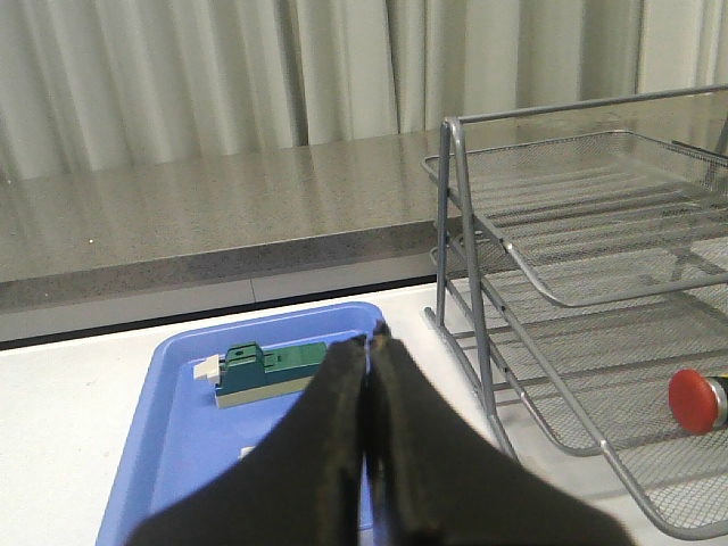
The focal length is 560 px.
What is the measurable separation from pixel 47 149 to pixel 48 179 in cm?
6.6

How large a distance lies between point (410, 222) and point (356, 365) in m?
0.65

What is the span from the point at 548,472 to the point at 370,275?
379 mm

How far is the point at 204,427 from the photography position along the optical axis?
0.54 meters

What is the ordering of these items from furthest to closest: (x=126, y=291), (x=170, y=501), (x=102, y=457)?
(x=126, y=291)
(x=102, y=457)
(x=170, y=501)

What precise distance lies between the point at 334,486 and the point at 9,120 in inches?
53.48

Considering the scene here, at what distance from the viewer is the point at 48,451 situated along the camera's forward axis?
53.6cm

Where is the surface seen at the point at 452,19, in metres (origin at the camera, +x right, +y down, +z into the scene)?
(0.192, -0.500, 1.232)

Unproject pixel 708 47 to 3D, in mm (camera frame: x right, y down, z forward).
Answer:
(785, -459, 1285)

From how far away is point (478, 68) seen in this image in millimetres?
1294

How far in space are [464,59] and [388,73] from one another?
7.58 inches

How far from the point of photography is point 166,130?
121.9cm

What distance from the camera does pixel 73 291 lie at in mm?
714

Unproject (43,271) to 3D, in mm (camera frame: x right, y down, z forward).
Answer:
(-406, 30, 711)

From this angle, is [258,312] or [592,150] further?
[258,312]

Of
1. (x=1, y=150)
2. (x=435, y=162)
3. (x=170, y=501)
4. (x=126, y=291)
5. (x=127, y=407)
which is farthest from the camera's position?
(x=1, y=150)

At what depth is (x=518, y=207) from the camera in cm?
58.1

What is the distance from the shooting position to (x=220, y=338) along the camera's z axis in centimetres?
65.3

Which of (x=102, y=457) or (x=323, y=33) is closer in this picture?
(x=102, y=457)

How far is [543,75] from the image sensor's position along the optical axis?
132.8cm

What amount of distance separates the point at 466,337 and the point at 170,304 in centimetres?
39.3

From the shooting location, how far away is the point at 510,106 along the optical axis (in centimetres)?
129.5

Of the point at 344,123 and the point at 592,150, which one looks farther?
the point at 344,123
